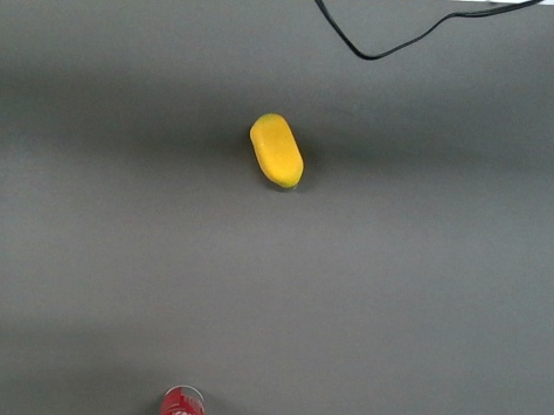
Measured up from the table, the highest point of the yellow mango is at 0.048 metres.
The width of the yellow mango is 0.046 metres.
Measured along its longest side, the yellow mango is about 0.085 metres.
